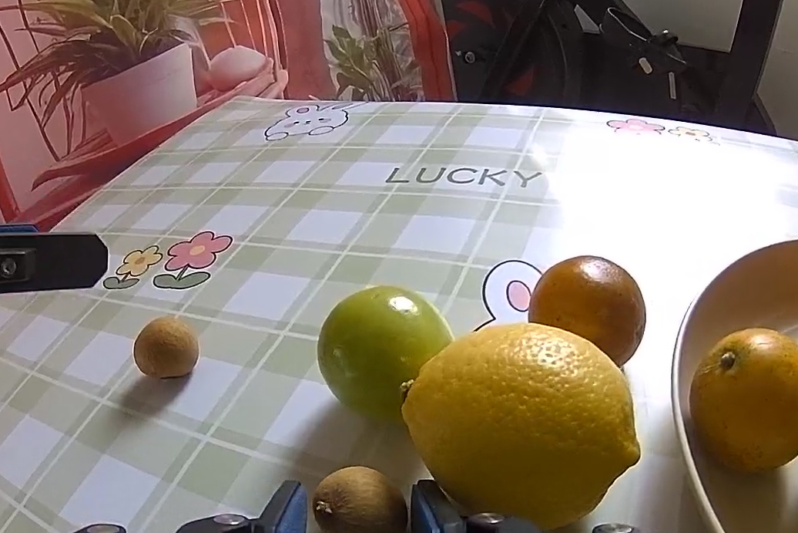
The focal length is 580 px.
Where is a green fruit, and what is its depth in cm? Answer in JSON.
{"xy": [381, 351], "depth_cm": 17.7}
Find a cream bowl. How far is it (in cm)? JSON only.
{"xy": [736, 274], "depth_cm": 18.1}
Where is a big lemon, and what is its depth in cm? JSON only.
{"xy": [521, 422], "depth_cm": 12.9}
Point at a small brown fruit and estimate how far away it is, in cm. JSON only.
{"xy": [360, 510], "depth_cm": 15.0}
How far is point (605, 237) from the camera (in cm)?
25.5
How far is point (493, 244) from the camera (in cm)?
26.8
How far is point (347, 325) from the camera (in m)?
0.184
